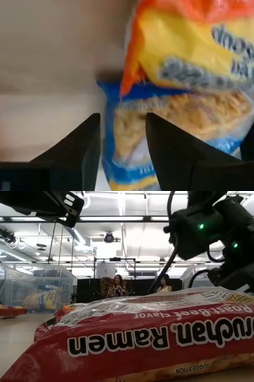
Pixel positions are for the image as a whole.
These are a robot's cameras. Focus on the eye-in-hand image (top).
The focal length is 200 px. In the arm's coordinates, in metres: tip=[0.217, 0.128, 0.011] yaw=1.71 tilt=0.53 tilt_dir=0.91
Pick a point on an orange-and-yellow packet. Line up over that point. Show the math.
Orange-and-yellow packet: at (205, 30)
Where the gripper would land: (121, 113)
Error right in the picture ~ 0.032 m
Error up in the picture ~ 0.049 m
Picture right, in the arm's axes = (cos(yaw), sin(yaw)) = (cos(1.71), sin(1.71)) = (-0.139, 0.990)
Picture up, in the arm's axes = (-sin(yaw), cos(yaw)) = (-0.990, -0.139)
Move = error right * picture right + error up * picture up = 0.032 * (-0.139, 0.990) + 0.049 * (-0.990, -0.139) = (-0.053, 0.025) m
New position = tip + move = (0.217, 0.128) + (-0.053, 0.025) = (0.164, 0.153) m
Distance to move = sqrt((-0.053)**2 + 0.025**2) = 0.059 m
Already lined up (within 0.02 m)? 0.059 >= 0.02, so no
